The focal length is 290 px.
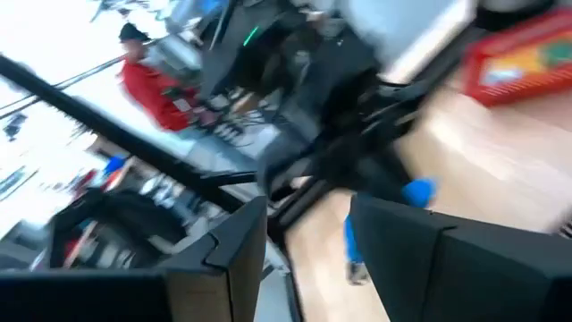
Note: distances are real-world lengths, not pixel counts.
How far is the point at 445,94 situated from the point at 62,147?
4378 millimetres

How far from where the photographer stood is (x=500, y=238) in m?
0.053

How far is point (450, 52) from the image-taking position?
580mm

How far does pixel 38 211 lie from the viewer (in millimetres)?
3616

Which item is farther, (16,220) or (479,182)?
(16,220)

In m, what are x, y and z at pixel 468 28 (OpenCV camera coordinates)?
(0.370, -0.264, 0.577)

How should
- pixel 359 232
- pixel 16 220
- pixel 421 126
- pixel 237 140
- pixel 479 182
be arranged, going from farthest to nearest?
pixel 16 220 > pixel 237 140 > pixel 421 126 > pixel 479 182 > pixel 359 232

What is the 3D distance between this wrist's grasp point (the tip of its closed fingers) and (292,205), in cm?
60.2

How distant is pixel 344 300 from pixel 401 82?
19.00 inches

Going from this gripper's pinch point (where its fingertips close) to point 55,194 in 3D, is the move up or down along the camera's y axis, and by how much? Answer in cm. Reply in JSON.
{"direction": "down", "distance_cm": 42.0}

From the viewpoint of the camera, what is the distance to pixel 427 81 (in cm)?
58.3

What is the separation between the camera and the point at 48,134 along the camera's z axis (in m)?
3.570

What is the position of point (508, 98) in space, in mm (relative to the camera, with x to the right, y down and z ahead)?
(336, -92, 431)

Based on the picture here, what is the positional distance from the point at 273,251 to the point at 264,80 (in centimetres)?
45.3

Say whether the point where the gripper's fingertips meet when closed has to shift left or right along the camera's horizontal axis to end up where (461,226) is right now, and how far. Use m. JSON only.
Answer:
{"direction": "right", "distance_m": 0.028}

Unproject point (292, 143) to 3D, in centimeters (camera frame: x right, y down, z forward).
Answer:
(0.7, -1.3, 23.6)

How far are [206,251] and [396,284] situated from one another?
4.9 cm

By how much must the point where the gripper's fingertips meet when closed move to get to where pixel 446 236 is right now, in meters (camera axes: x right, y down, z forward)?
(0.022, -0.003, -0.051)

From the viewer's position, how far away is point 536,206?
338mm

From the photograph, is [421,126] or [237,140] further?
[237,140]

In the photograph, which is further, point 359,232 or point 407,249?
point 359,232

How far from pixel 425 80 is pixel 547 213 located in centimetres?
34.7

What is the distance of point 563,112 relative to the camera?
1.225ft

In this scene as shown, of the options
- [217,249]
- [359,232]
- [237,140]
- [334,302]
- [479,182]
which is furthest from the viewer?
[237,140]

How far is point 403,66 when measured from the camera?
27.42 inches

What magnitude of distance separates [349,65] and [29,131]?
455.1cm

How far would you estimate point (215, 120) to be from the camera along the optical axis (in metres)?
2.104
